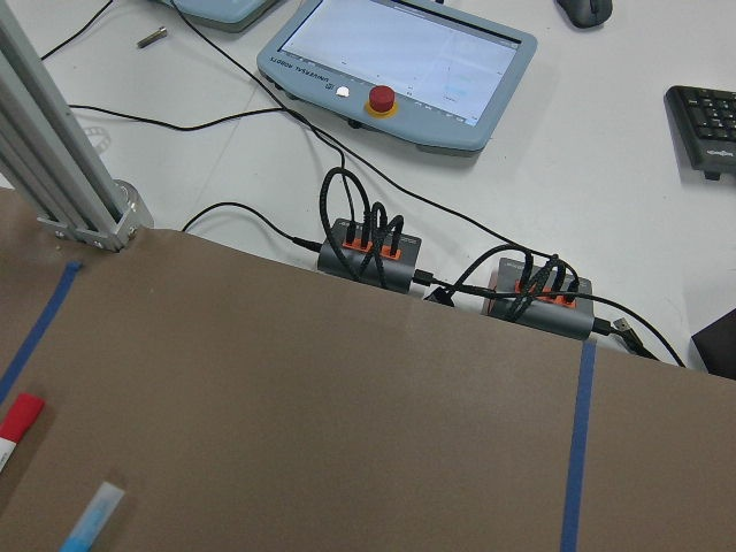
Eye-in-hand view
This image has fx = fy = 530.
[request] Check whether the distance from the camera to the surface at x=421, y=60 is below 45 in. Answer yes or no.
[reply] Yes
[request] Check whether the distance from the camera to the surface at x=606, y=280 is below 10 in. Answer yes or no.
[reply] No
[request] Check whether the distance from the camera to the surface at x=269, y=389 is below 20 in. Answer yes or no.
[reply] Yes
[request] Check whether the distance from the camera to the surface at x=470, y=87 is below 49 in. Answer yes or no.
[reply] Yes
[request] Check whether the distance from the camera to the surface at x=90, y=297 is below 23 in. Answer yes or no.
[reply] Yes
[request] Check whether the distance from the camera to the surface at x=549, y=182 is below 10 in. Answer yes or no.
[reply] No
